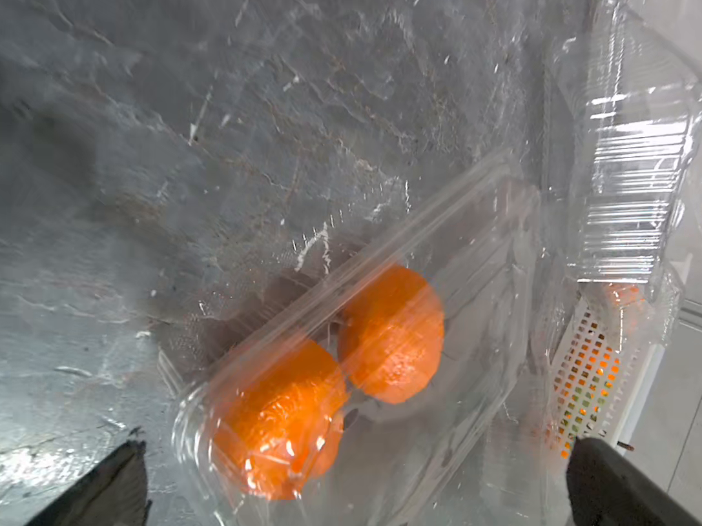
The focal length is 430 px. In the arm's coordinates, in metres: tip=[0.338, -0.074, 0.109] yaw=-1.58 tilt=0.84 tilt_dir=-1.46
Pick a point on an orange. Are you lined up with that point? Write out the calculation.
Orange: at (279, 431)
Where the gripper would land if lowered vertically: (163, 306)
Offset right in the image ≈ 0.020 m
Offset up in the image ≈ -0.045 m
Image right, in the arm's axes = (cos(yaw), sin(yaw)) = (cos(-1.58), sin(-1.58)) = (-0.009, -1.000)
Image up, in the arm's axes = (-sin(yaw), cos(yaw)) = (1.000, -0.009)
Move = offset right * image right + offset up * image up = 0.020 * (-0.009, -1.000) + (-0.045) * (1.000, -0.009) = (-0.045, -0.020) m
New position = tip + move = (0.338, -0.074) + (-0.045, -0.020) = (0.293, -0.094) m
Distance to move = sqrt((-0.045)^2 + (-0.020)^2) = 0.049 m
Lined up (within 0.02 m)? 0.049 >= 0.02, so no
